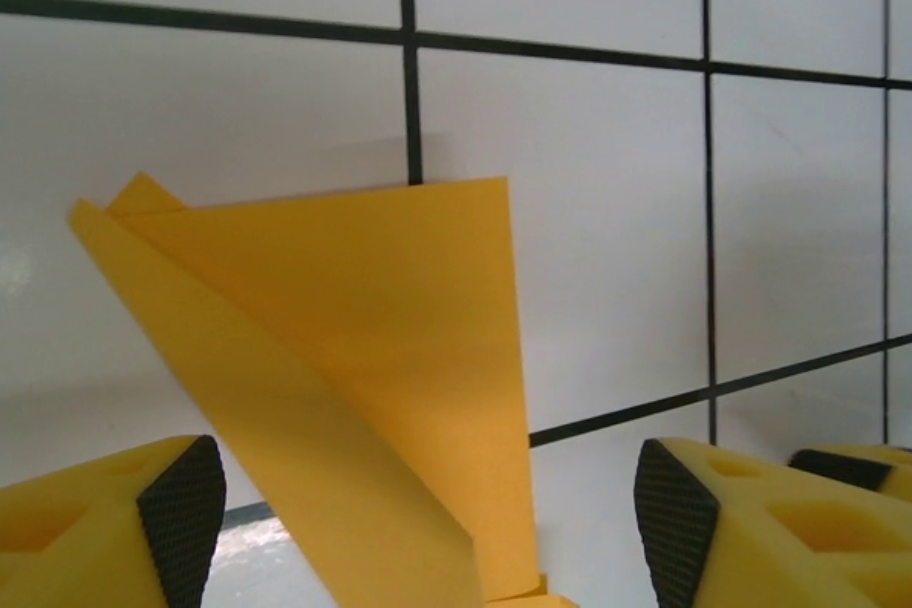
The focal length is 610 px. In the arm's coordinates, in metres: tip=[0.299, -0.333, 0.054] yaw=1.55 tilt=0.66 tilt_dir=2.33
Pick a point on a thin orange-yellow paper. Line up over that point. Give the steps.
Thin orange-yellow paper: pixel (384, 287)
Where the gripper would land: (339, 403)
Error right in the picture ≈ 0.011 m
Error up in the picture ≈ 0.024 m
Picture right, in the arm's axes = (cos(yaw), sin(yaw)) = (cos(1.55), sin(1.55)) = (0.021, 1.000)
Picture up, in the arm's axes = (-sin(yaw), cos(yaw)) = (-1.000, 0.021)
Move = error right · picture right + error up · picture up = 0.011 · (0.021, 1.000) + 0.024 · (-1.000, 0.021) = (-0.024, 0.012) m
New position = tip + move = (0.299, -0.333) + (-0.024, 0.012) = (0.275, -0.321) m
Length of the move = √((-0.024)² + 0.012²) = 0.027 m
Lined up before moving (within 0.02 m)? 0.027 ≥ 0.02, so no
